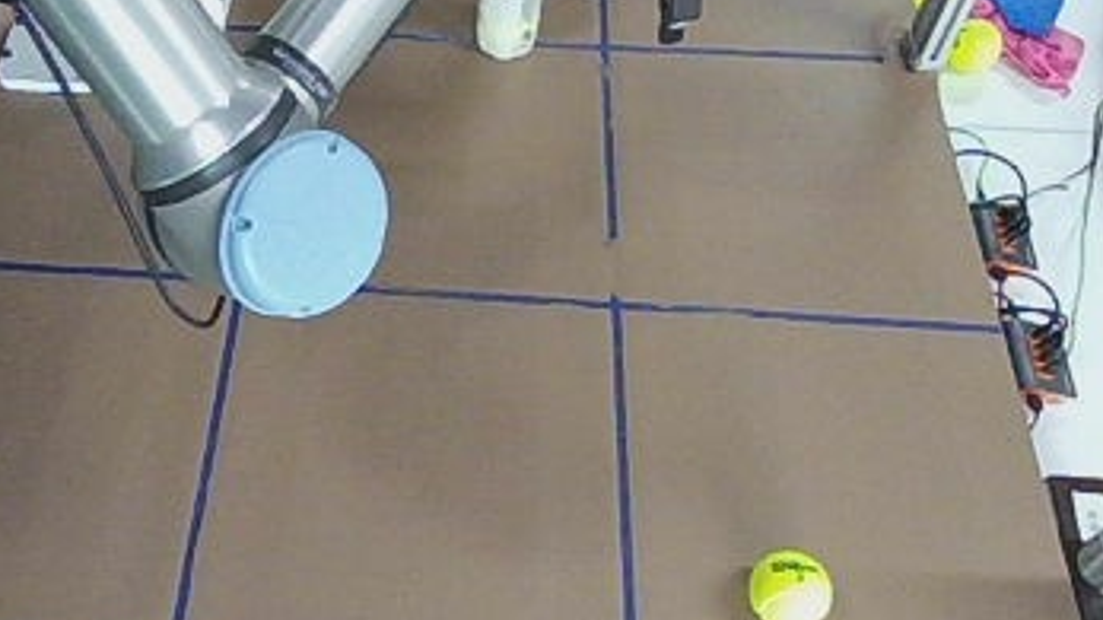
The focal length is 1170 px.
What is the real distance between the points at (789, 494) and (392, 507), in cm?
37.7
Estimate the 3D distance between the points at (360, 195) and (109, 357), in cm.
54.9
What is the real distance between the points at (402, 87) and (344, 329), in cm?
36.7
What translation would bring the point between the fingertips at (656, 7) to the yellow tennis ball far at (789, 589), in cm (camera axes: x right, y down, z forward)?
8.9, 52.3, -10.9
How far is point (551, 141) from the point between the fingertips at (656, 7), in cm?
28.6
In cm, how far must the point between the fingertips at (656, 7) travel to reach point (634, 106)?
29.9
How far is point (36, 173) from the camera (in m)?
1.34
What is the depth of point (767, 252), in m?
1.28
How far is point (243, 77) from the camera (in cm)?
70.8
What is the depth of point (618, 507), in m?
1.10
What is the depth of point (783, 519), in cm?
109.3
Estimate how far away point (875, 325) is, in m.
1.22
